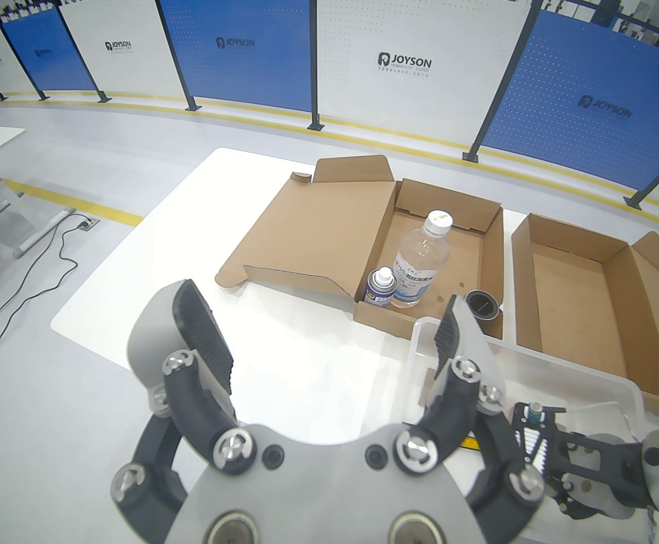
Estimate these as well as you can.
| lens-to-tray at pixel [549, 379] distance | 0.32 metres |
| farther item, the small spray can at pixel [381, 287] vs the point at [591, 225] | The point at [591, 225] |
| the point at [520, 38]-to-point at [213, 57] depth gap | 0.78 metres |
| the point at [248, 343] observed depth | 0.40 metres |
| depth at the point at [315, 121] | 2.36 metres |
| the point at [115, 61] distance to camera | 2.51 metres |
